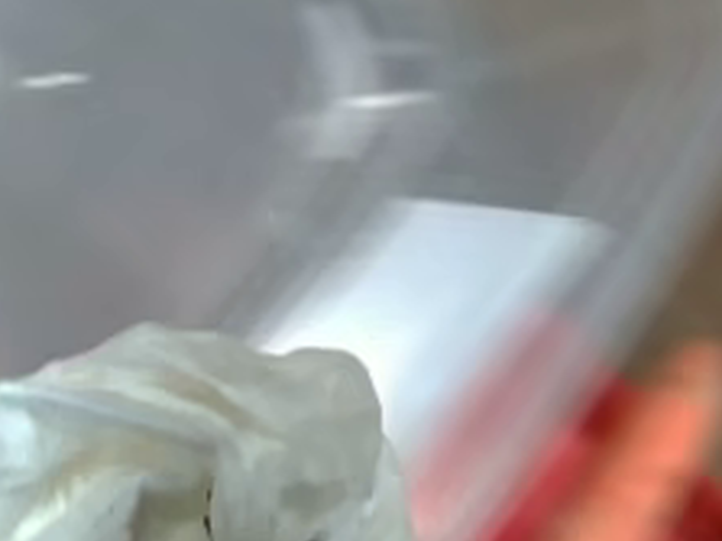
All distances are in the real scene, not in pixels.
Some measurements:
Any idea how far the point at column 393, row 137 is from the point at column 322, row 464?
16.2 centimetres
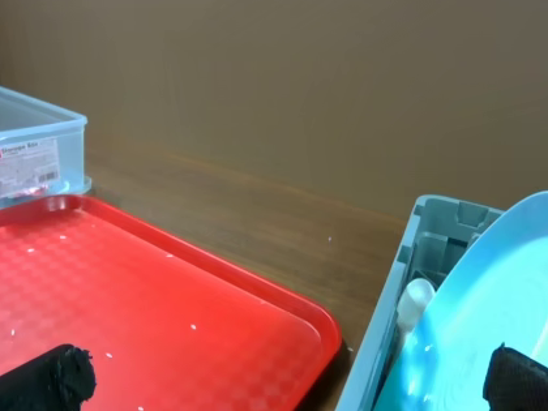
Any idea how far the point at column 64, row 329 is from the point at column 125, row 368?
7.0 centimetres
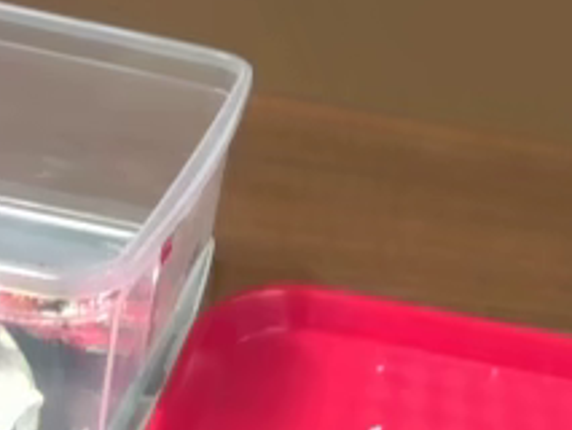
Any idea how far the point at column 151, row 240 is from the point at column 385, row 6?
37.2 centimetres
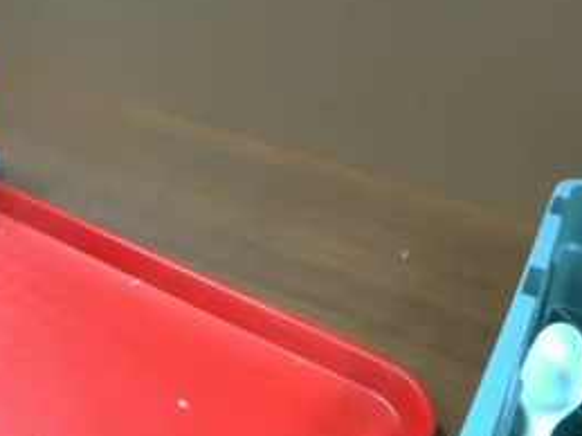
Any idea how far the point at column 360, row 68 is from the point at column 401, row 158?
8.8 centimetres
